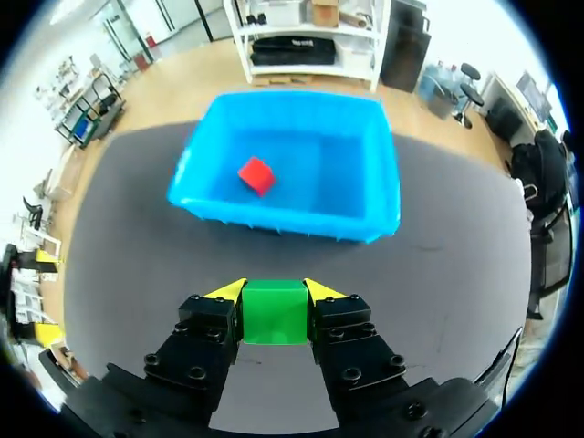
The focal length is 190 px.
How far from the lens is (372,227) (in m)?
0.148

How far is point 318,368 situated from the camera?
16.5cm

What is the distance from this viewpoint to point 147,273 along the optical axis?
0.221m

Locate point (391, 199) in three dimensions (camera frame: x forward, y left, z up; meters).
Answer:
(0.154, -0.098, 0.012)

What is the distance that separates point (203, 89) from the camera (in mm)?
1513

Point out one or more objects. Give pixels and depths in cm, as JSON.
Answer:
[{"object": "green cube", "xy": [274, 311], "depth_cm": 8.8}, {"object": "red cube", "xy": [256, 174], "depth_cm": 21.7}, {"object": "blue plastic box", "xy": [372, 190], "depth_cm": 20.5}]

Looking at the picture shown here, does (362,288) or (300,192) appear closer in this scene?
(362,288)

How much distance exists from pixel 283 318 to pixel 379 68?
5.714ft

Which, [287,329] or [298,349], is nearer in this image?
[287,329]

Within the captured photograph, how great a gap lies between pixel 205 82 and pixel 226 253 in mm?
2074

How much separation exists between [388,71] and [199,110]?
168.9 centimetres

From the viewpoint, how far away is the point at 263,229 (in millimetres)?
229

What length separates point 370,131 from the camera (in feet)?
0.724

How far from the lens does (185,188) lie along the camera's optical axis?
196mm

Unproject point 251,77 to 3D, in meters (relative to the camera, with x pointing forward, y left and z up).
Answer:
(1.400, 0.273, 1.214)

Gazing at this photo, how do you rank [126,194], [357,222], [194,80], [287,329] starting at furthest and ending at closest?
[194,80]
[126,194]
[357,222]
[287,329]

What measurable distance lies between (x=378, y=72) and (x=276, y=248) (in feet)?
5.477

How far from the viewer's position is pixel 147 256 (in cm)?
23.0
